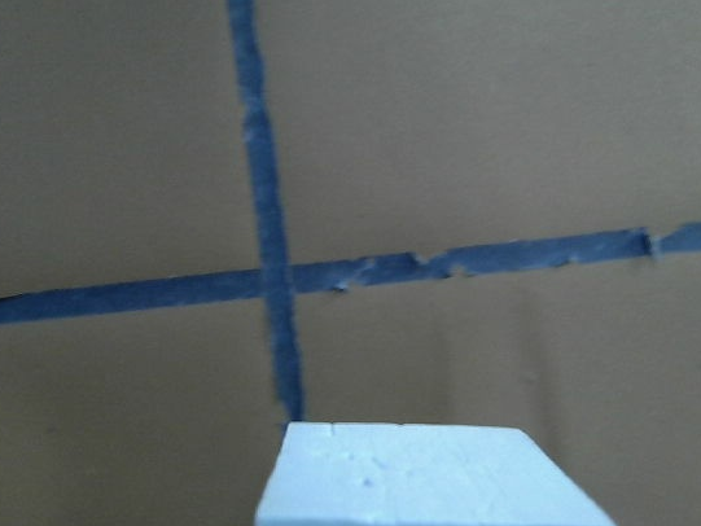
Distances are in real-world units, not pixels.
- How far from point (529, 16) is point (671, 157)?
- 6.9cm
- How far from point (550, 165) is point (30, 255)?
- 18.1cm
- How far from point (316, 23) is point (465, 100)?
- 5.8cm
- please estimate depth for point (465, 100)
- 20.7cm
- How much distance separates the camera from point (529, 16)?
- 20.8cm
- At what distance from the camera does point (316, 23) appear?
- 20.9cm
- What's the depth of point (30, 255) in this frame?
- 20.7cm
